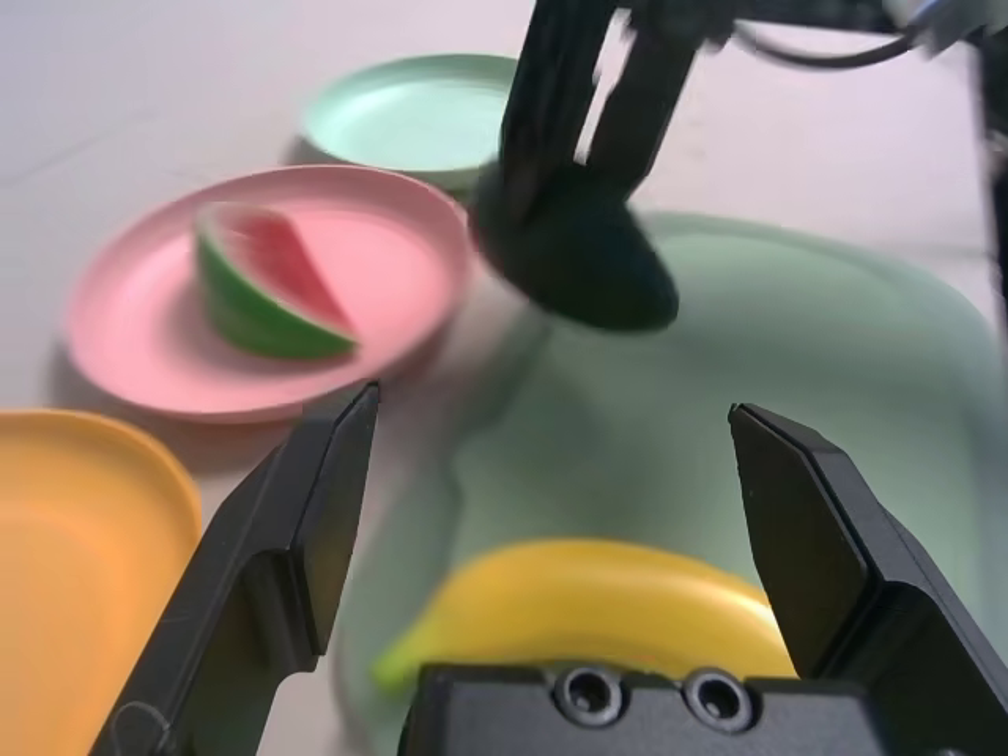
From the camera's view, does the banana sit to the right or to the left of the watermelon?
right
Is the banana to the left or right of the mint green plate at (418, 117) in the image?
right
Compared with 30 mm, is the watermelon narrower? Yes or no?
no
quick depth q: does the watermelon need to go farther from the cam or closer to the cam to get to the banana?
closer
